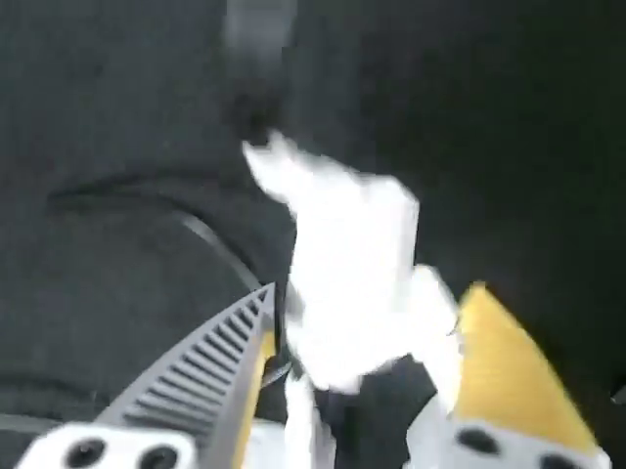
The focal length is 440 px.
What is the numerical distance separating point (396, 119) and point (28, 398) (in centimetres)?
17.7

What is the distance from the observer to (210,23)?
0.446ft

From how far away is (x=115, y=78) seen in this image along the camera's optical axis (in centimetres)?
14.2

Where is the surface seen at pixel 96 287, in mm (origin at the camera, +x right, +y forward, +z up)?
(-75, 163, -21)

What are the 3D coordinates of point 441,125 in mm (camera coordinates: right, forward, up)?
(43, 139, 32)

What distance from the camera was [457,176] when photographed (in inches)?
5.64

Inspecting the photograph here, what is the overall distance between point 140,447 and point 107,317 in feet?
0.35

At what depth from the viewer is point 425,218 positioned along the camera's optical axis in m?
0.15

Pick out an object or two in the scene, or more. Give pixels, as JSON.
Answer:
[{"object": "white socket block", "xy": [342, 284]}]

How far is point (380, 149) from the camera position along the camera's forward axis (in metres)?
0.14

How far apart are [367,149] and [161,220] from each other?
0.07 meters

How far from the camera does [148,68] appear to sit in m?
0.14

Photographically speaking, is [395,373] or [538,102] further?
[395,373]

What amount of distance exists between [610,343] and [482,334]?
0.08m

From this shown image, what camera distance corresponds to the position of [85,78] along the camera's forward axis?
14.3cm

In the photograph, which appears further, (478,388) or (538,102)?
(538,102)

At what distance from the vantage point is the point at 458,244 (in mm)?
149
